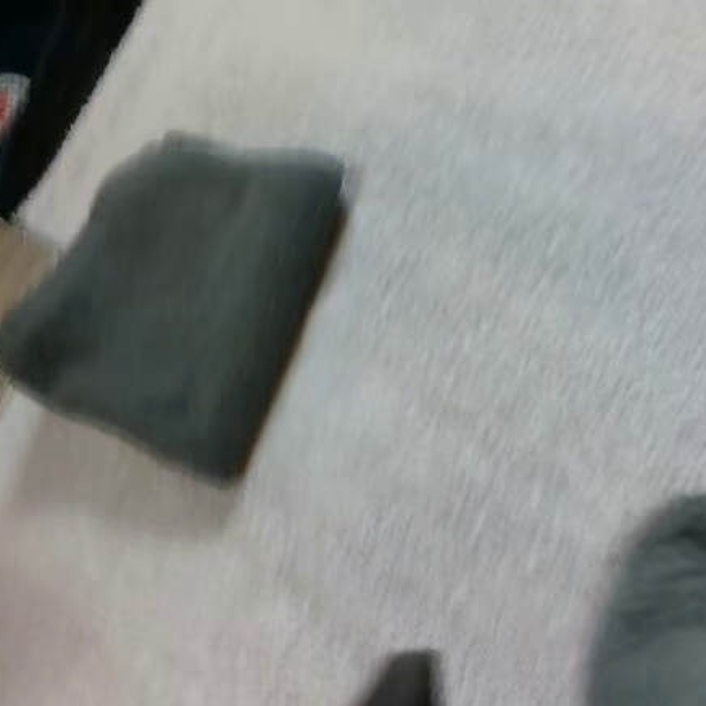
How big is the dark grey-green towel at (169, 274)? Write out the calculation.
Real size ≈ 13.1 cm
Opposite edges: (106, 427), (223, 147)
Size in the image = √((223 - 106)² + (427 - 147)²) = 303 px
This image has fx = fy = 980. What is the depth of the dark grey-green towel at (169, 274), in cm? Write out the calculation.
Depth = focal length · real size / size in the image = 980 · 13.1 / 303 = 42.4 cm
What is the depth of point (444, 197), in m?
0.409
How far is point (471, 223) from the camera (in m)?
0.399
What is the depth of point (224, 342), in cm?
41.6
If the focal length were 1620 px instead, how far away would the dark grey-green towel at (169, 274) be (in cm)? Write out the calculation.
Depth = focal length · real size / size in the image = 1620 · 13.1 / 303 = 70.0 cm
